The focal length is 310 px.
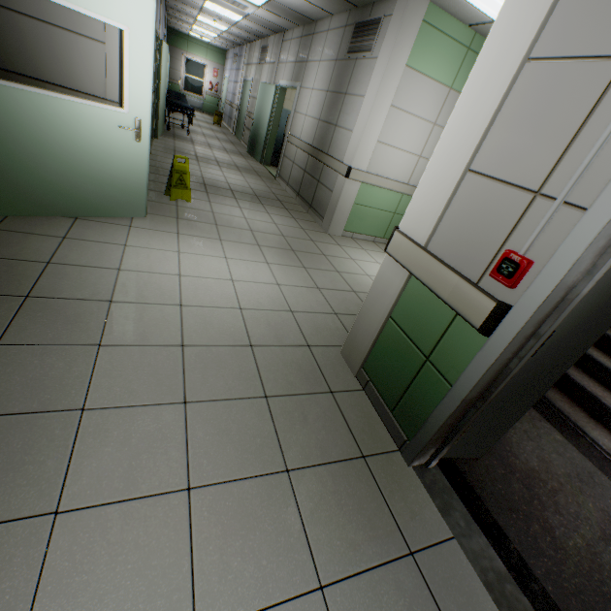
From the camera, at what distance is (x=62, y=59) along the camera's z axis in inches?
115

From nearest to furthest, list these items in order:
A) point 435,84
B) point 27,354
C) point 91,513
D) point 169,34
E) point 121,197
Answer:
point 91,513 → point 27,354 → point 121,197 → point 435,84 → point 169,34

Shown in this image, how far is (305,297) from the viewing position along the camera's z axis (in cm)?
334

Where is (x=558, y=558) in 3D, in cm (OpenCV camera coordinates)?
(140, 139, 172)

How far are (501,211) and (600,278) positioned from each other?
1.66 ft

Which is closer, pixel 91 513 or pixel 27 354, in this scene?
pixel 91 513

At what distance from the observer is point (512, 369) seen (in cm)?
154

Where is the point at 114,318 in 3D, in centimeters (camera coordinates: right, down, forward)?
(-137, 9, 223)

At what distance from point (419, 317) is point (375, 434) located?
0.82m

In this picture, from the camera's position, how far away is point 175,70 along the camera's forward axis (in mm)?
16805

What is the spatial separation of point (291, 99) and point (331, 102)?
4030mm

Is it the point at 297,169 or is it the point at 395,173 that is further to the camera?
the point at 297,169

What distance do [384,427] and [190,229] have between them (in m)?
3.23

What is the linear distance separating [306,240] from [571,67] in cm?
378

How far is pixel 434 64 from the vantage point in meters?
4.50

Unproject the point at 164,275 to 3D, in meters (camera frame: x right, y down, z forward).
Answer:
(-1.31, -0.28, 2.87)

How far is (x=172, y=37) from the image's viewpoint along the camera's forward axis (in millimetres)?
16036

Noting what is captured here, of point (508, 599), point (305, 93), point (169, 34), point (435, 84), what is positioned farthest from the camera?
point (169, 34)

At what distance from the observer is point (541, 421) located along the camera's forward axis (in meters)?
2.74

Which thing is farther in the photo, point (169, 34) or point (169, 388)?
point (169, 34)

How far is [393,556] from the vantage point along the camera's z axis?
1482mm

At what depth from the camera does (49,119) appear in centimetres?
270

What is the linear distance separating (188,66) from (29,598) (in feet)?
72.4
